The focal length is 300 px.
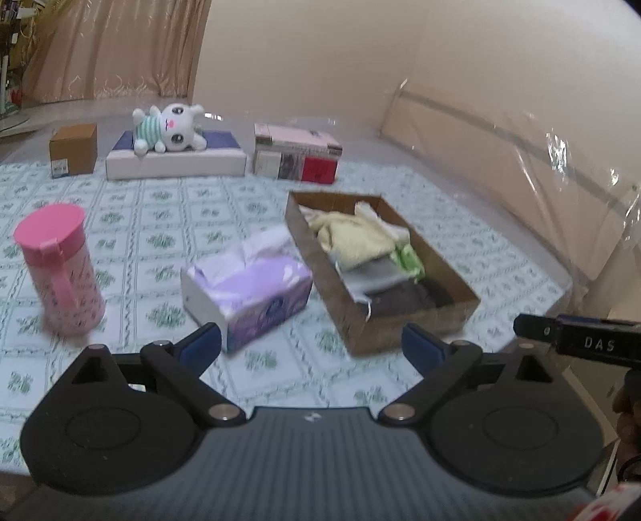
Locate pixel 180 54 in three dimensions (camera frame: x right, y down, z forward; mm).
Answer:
(-874, -1334, 1532)

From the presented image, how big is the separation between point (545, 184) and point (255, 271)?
1.253 m

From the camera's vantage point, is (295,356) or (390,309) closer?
(295,356)

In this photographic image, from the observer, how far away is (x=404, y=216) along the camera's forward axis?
75.4 cm

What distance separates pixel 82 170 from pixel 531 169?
1.590 metres

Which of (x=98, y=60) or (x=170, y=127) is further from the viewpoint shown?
(x=98, y=60)

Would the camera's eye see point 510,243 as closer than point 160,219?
No

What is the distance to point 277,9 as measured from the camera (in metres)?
1.123

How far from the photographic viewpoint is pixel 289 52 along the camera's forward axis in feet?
4.276

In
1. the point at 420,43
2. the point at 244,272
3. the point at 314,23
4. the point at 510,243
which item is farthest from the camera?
the point at 420,43

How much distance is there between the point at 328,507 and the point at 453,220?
36.19 inches

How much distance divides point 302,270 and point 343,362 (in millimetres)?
122

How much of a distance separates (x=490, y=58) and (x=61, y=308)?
1.823 m

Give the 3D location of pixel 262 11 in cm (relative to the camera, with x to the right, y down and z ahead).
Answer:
(-24.5, -120.6, 110.4)

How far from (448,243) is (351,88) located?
1.298 m

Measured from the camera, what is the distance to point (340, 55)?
1.410 metres

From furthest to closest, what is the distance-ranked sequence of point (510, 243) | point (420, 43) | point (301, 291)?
point (420, 43) > point (510, 243) > point (301, 291)

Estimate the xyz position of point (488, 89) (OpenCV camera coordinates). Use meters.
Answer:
(0.890, -0.825, 1.140)

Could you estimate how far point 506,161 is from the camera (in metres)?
1.104

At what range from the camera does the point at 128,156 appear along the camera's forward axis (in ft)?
1.851

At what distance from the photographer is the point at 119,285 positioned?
13.75 inches

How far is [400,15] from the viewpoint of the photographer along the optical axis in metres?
1.332

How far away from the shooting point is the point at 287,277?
1.127 feet
